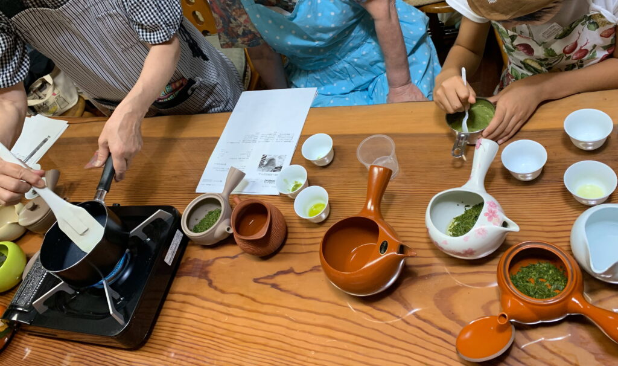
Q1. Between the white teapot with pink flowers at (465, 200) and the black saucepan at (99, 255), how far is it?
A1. Approx. 24.0 inches.

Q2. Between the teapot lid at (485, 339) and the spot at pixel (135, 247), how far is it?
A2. Approx. 24.3 inches.

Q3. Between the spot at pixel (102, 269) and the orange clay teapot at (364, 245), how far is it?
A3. Approx. 17.4 inches.

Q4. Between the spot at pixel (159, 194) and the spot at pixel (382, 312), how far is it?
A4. Approx. 22.3 inches.

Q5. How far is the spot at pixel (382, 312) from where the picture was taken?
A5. Approx. 30.0 inches.

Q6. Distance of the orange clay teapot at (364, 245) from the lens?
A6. Approx. 31.8 inches.

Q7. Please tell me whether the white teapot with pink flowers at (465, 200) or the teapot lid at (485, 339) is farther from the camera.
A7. The white teapot with pink flowers.

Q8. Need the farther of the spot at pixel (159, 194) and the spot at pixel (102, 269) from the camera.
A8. The spot at pixel (159, 194).

